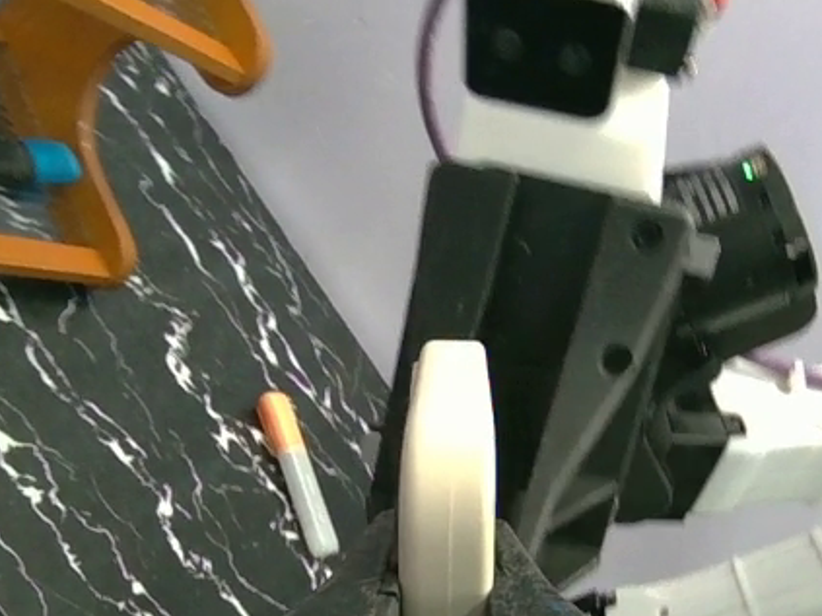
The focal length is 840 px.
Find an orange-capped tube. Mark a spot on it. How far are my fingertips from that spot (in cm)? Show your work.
Where the fingertips would meet: pixel (443, 532), depth ≈ 14.9 cm
Orange-capped tube: pixel (292, 471), depth ≈ 56.9 cm
Forward = object depth - fingertip depth = 56.9 - 14.9 = 42.0 cm
Right of the fingertips ≈ -10.9 cm
Down from the fingertips ≈ 0.9 cm
Distance = √(forward² + right² + down²) = √(42.0² + (-10.9)² + 0.9²) = 43.4 cm
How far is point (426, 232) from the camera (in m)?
0.21
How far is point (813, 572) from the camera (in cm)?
48.1
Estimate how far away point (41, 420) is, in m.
0.42
